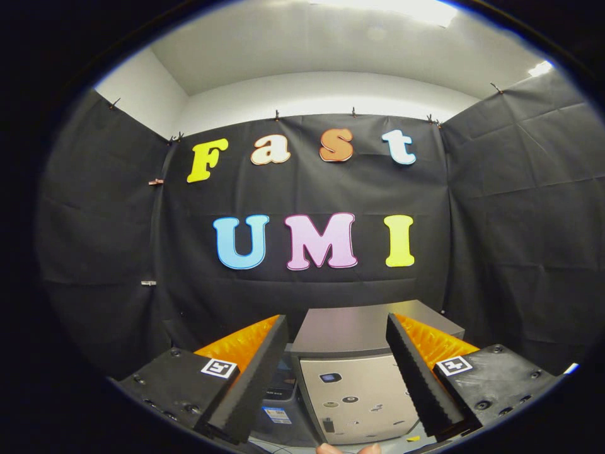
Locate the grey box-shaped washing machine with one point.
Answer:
(351, 390)

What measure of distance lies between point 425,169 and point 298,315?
3.951 ft

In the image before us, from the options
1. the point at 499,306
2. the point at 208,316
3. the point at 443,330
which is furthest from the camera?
the point at 208,316

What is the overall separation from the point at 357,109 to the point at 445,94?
100.6 cm

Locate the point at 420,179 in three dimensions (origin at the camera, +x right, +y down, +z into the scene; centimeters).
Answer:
(67.8, -33.3, 104.0)

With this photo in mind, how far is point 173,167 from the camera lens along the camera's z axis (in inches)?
48.68

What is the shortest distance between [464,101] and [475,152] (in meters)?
1.11

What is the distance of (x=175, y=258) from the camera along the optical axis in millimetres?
1116

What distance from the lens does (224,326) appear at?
3.330ft

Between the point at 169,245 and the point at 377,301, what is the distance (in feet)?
4.26

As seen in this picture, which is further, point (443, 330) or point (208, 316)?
point (208, 316)

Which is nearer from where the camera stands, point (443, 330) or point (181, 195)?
point (443, 330)

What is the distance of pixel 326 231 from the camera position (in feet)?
3.38

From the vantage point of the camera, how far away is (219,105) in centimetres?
135.8

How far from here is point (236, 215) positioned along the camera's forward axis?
1.10 meters

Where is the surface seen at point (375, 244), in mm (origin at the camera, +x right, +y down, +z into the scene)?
(369, 104, 994)

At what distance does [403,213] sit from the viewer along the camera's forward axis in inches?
39.67

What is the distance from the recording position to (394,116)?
114.0 centimetres
